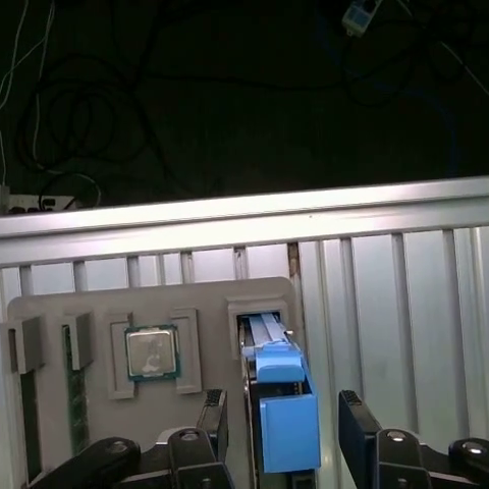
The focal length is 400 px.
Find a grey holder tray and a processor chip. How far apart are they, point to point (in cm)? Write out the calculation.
Grey holder tray: pixel (86, 306), depth ~ 28.8 cm
Processor chip: pixel (151, 352), depth ~ 27.9 cm
Difference across the image ~ 5.8 cm
Depth difference = 28.8 - 27.9 = 0.9 cm
Total distance = sqrt(difference across the image**2 + depth difference**2) = sqrt(5.8**2 + 0.9**2) = 5.9 cm
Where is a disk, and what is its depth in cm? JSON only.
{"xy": [285, 428], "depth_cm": 14.2}
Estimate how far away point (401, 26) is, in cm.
113.8
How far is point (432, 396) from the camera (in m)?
0.306
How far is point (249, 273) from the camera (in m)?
0.301
